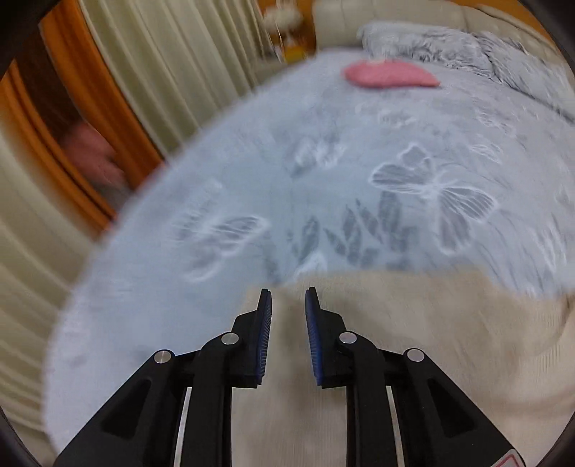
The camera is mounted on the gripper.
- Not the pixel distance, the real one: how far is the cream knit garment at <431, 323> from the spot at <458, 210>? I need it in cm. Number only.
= 11
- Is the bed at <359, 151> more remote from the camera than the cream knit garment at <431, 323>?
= Yes
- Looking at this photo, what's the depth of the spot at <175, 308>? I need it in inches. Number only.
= 6
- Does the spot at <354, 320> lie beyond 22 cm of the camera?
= No
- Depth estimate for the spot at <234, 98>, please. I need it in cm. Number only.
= 111
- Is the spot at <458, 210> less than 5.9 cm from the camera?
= No
